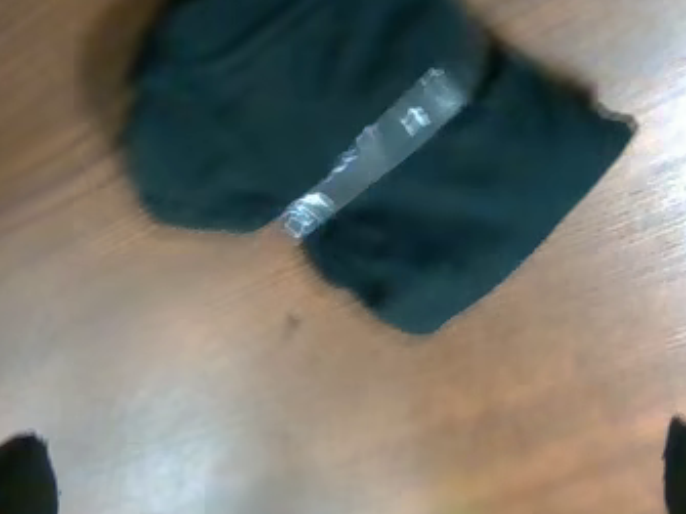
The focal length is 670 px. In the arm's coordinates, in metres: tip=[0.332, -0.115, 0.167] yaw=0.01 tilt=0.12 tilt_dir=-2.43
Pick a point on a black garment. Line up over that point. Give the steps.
Black garment: at (316, 15)
Where the gripper would land: (372, 121)
Offset right in the image ≈ -0.019 m
Offset up in the image ≈ 0.034 m
Image right, in the arm's axes = (cos(yaw), sin(yaw)) = (cos(0.01), sin(0.01)) = (1.000, 0.010)
Image up, in the arm's axes = (-sin(yaw), cos(yaw)) = (-0.010, 1.000)
Move = offset right × image right + offset up × image up = -0.019 × (1.000, 0.010) + 0.034 × (-0.010, 1.000) = (-0.019, 0.034) m
New position = tip + move = (0.332, -0.115) + (-0.019, 0.034) = (0.313, -0.081) m
Distance to move = √((-0.019)² + 0.034²) = 0.039 m
Lined up before the move (within 0.02 m)? 0.039 ≥ 0.02, so no
